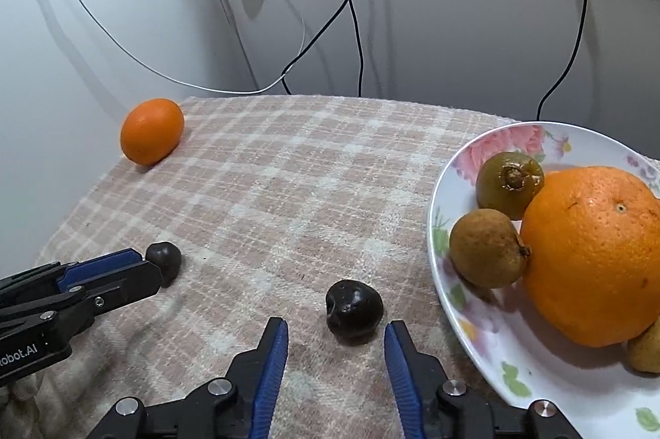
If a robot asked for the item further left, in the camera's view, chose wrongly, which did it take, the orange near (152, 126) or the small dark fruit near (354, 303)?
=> the small dark fruit
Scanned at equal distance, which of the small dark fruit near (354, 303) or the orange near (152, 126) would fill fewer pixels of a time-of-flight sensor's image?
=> the small dark fruit
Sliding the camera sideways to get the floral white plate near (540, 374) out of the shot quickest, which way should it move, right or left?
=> left
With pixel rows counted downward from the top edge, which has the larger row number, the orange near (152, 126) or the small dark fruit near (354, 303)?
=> the small dark fruit
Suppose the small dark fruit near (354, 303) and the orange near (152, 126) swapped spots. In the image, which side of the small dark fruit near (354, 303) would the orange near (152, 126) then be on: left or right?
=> right
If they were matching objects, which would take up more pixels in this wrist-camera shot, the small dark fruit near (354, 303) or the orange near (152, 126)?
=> the small dark fruit
